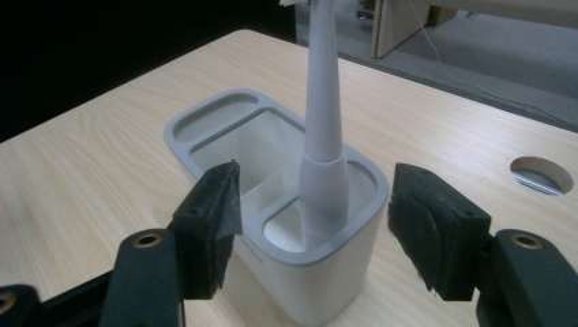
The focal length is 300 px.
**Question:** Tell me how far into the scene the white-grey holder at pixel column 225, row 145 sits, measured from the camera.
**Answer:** The camera is 21.0 cm from the white-grey holder at pixel column 225, row 145.

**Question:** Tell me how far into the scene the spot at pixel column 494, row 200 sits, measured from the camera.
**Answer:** The camera is 26.6 cm from the spot at pixel column 494, row 200.

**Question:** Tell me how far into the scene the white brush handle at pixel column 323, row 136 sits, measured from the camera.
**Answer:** The camera is 10.9 cm from the white brush handle at pixel column 323, row 136.

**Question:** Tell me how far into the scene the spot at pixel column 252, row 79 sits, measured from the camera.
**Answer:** The camera is 45.4 cm from the spot at pixel column 252, row 79.

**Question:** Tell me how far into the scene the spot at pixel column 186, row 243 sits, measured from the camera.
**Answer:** The camera is 6.9 cm from the spot at pixel column 186, row 243.

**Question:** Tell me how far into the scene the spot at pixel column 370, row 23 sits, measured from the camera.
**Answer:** The camera is 207.6 cm from the spot at pixel column 370, row 23.

